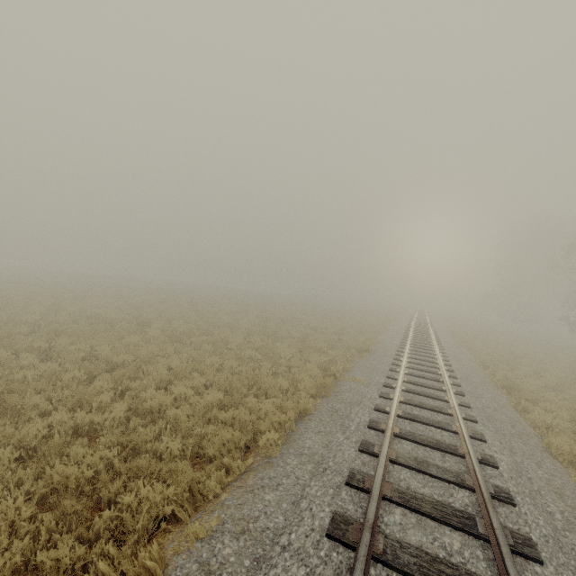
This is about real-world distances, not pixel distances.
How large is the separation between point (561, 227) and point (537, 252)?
4.17 meters

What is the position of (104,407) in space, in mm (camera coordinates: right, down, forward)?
(-4298, 2798, 6758)

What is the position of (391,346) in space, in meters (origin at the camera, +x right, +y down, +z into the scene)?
(6.18, 3.45, 17.11)

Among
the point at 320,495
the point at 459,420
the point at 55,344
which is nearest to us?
the point at 320,495

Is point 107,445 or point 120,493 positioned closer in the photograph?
point 120,493

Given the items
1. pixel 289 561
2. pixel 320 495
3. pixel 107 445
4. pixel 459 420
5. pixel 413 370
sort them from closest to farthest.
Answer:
pixel 289 561 < pixel 320 495 < pixel 107 445 < pixel 459 420 < pixel 413 370

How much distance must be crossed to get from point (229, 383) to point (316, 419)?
3152 mm

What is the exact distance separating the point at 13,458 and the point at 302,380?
704 cm

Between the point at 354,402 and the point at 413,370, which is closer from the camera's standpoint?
the point at 354,402

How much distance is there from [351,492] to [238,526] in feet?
5.79

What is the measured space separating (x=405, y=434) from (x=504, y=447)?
2.38 meters

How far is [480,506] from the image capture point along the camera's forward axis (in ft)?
14.4

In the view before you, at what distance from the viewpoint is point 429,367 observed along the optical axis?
12805 millimetres

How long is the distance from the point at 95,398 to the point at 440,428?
811 centimetres

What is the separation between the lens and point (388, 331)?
23.8 meters

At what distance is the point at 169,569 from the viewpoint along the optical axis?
127 inches

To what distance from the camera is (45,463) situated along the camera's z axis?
4.77 meters

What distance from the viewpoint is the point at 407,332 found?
23.2 meters

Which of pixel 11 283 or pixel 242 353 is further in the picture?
pixel 11 283

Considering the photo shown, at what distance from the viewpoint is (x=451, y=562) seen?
342 centimetres

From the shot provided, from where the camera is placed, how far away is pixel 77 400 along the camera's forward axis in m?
6.52

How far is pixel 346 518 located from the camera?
12.7 ft
